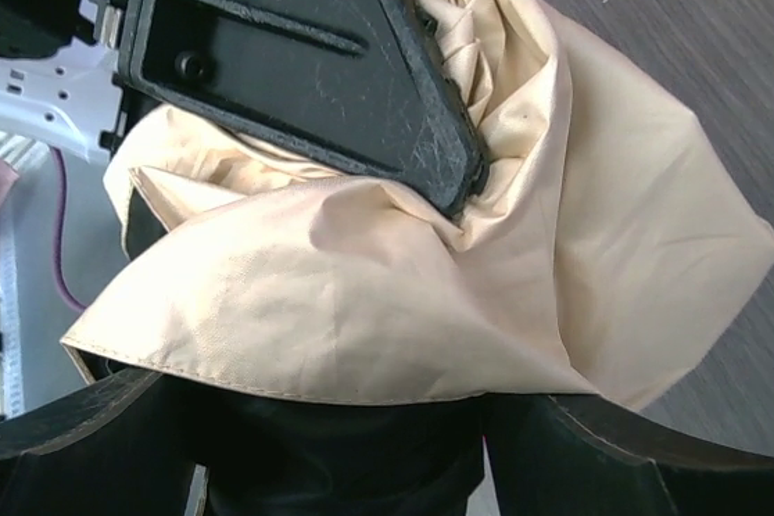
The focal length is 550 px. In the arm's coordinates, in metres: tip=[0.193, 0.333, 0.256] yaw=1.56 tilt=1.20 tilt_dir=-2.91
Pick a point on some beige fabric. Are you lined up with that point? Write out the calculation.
Beige fabric: at (608, 251)
Where the gripper would land if lowered straight down: (342, 343)
Error right in the image ≈ 0.069 m
Error up in the image ≈ 0.015 m
Image right, in the arm's axes = (cos(yaw), sin(yaw)) = (cos(1.56), sin(1.56)) = (0.011, 1.000)
Image up, in the arm's axes = (-sin(yaw), cos(yaw)) = (-1.000, 0.011)
Move = error right × image right + error up × image up = 0.069 × (0.011, 1.000) + 0.015 × (-1.000, 0.011) = (-0.014, 0.069) m
Goal = tip + move = (0.193, 0.333) + (-0.014, 0.069) = (0.179, 0.402) m
Distance to move = √((-0.014)² + 0.069²) = 0.070 m
Lined up (within 0.02 m)? 0.070 ≥ 0.02, so no
